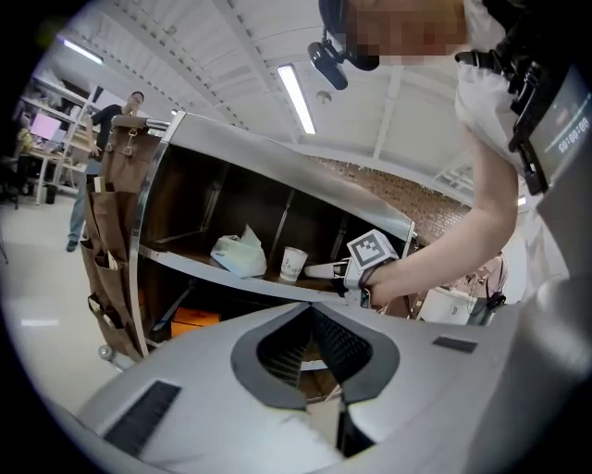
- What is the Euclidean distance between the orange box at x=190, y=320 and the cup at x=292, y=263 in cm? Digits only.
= 35.1
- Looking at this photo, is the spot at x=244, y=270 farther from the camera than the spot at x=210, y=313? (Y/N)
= N
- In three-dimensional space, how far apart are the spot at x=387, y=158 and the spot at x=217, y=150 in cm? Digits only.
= 267.0
